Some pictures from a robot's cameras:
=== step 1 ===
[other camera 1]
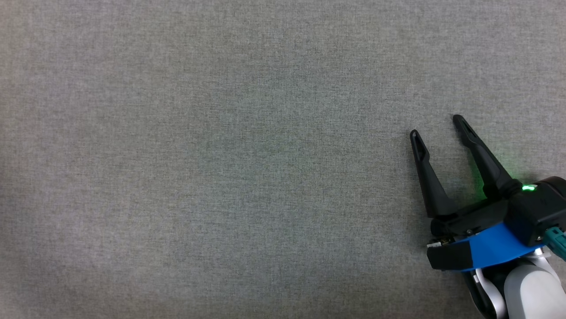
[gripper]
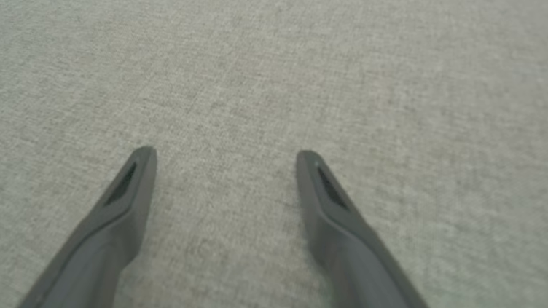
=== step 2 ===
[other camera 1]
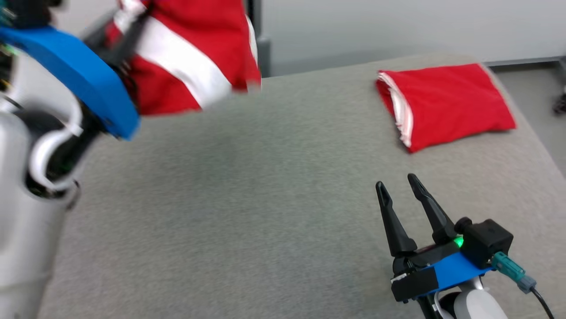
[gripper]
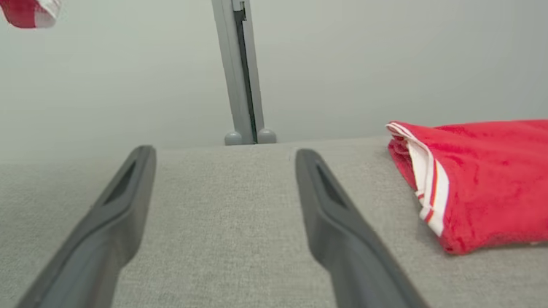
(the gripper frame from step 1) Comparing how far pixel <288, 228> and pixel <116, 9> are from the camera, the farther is pixel <116, 9>.
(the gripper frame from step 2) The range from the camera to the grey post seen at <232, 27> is 25.6 inches.
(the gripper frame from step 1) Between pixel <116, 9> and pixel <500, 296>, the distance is 7.8 inches.
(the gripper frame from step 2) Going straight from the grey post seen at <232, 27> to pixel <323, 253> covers 24.7 inches.
